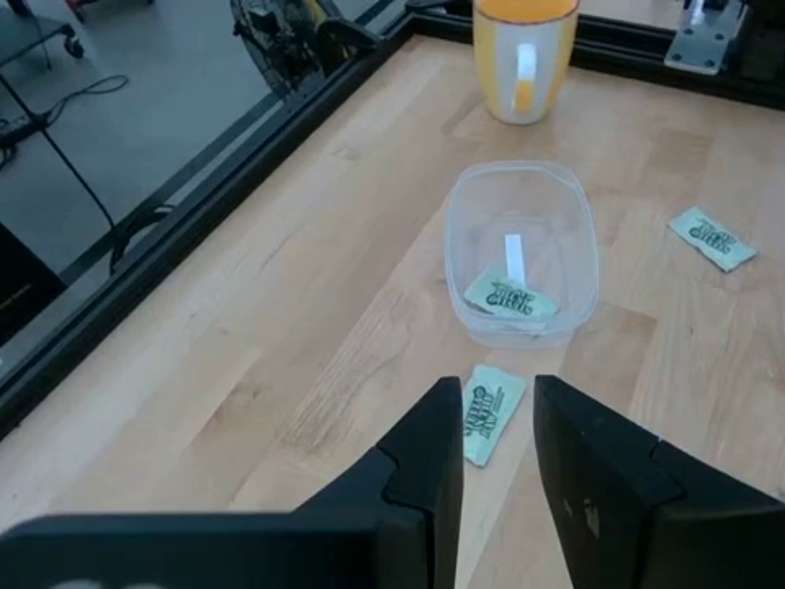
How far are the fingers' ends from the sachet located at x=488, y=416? 8.6 in
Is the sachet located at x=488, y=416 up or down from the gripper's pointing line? down
